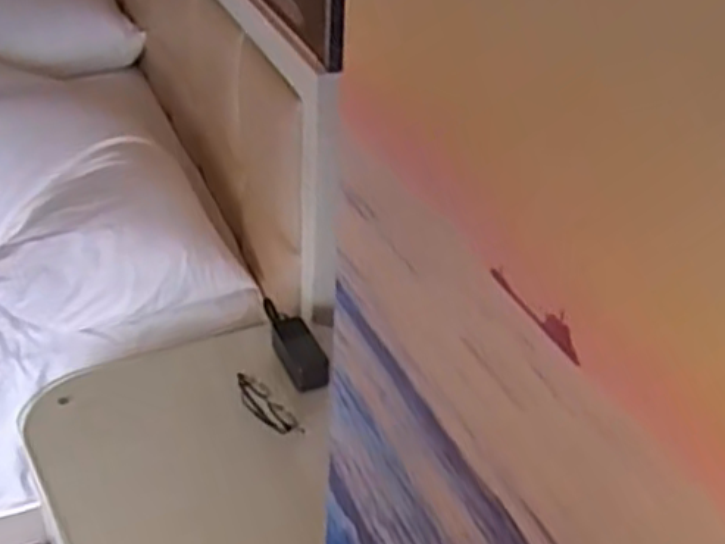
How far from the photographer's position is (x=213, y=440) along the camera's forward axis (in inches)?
49.46

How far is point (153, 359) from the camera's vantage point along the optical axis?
4.443 feet

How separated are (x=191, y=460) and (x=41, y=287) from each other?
1.353 ft

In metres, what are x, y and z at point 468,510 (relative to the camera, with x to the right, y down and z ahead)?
(0.064, 0.144, 0.538)

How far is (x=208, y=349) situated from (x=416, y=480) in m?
0.82

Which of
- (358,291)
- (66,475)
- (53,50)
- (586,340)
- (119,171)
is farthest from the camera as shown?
(53,50)

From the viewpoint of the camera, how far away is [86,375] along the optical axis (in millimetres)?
1331

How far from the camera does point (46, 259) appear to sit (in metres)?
1.45

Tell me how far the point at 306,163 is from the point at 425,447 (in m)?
0.82

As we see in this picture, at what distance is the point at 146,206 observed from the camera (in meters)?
1.52

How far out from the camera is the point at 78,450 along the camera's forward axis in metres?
1.25

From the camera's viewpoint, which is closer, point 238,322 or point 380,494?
point 380,494

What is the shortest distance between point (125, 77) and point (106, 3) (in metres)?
0.25

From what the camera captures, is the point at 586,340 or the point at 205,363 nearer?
the point at 586,340

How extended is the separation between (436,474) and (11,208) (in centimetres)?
132.2

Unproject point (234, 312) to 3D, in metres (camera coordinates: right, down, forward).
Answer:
(-0.218, 0.069, 1.524)

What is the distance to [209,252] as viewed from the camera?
151.3 centimetres

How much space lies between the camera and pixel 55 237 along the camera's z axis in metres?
1.45

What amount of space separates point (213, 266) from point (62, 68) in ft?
3.38

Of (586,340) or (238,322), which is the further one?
(238,322)

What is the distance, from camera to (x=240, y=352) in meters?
1.35

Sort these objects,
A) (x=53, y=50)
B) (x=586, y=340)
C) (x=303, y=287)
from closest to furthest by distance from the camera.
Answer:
(x=586, y=340) → (x=303, y=287) → (x=53, y=50)

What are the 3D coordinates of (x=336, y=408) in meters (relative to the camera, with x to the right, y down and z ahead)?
(-0.022, 0.112, 0.732)
